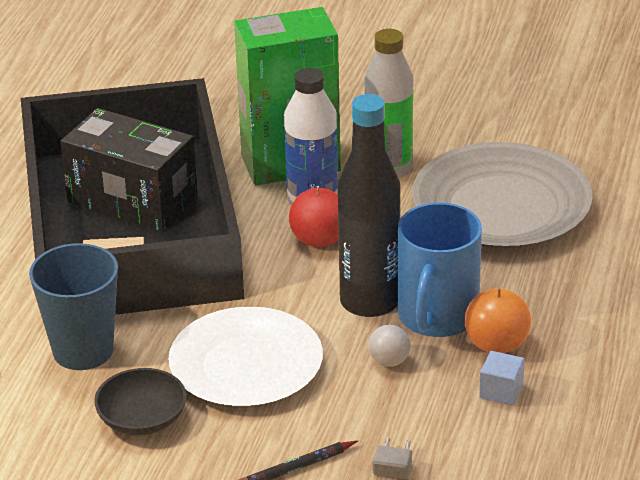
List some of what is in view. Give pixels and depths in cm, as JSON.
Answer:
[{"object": "cup", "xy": [77, 303], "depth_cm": 187.9}, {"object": "bottle", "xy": [368, 216], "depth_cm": 192.4}]

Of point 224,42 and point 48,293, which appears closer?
point 48,293

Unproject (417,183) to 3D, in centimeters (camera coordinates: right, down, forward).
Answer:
(10.3, -6.0, 214.2)

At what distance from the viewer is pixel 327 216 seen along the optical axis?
205.5cm

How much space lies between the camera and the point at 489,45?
7.881 ft

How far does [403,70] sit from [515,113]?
215 mm

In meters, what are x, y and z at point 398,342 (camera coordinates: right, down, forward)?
(0.074, 0.097, 1.912)

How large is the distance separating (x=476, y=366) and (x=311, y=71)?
36.3cm

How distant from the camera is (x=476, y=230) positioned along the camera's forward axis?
195.4cm

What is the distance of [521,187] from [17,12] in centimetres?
70.7

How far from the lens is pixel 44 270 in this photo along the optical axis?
1.930 metres

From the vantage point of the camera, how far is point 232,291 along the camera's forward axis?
201.6cm

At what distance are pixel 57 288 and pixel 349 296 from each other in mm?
284

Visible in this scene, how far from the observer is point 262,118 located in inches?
83.94

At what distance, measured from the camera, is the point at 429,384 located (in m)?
1.914

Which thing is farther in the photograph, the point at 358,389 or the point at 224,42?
the point at 224,42

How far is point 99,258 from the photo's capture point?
193.6 centimetres

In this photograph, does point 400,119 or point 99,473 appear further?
point 400,119
